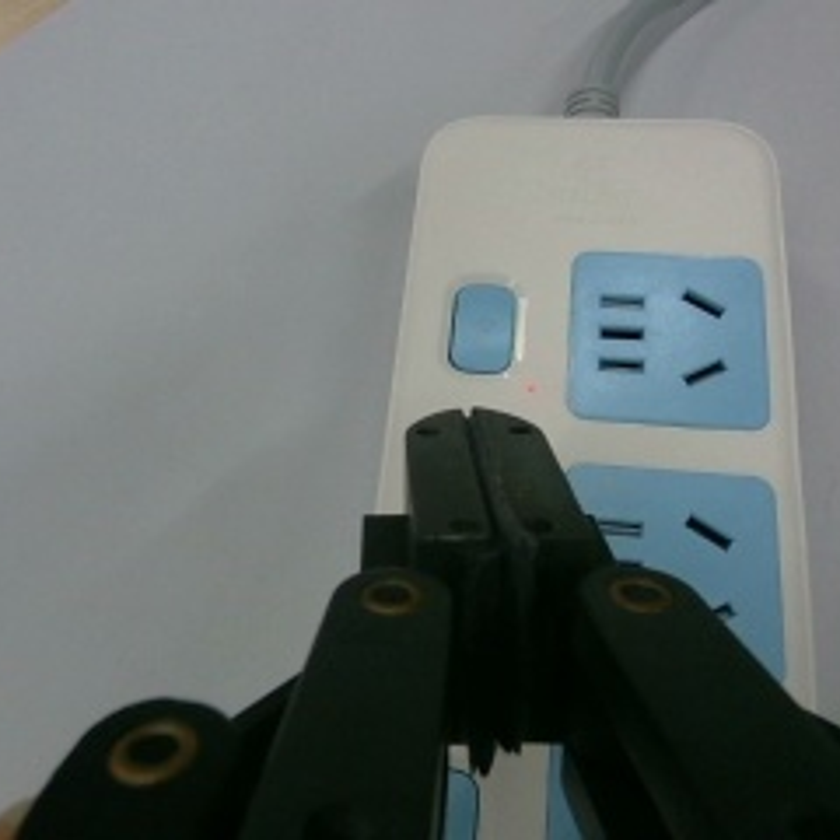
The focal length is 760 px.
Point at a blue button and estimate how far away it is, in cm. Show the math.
Pixel: (481, 348)
Edge pixels: (454, 326), (513, 331)
Size in pixels = √((513 − 454)² + (331 − 326)²) = 59 px
Actual size ≈ 1.1 cm
Distance from the camera = focal length × actual size ÷ size in pixels = 760 × 1.1 ÷ 59 = 14.2 cm
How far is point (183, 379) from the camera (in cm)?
17.9
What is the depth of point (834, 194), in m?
0.181
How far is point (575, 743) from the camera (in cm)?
7.2
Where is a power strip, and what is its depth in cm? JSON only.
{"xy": [593, 309], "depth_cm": 14.1}
